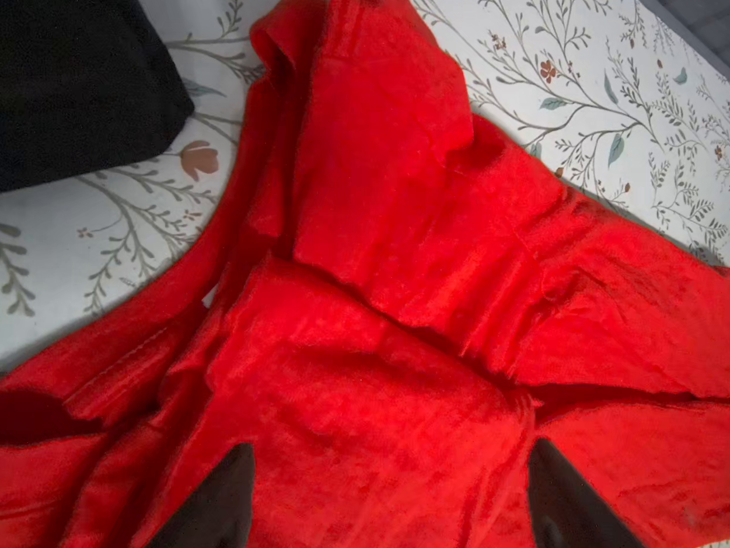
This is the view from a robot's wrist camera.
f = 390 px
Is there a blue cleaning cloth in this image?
No.
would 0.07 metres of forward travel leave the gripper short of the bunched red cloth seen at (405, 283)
Yes.
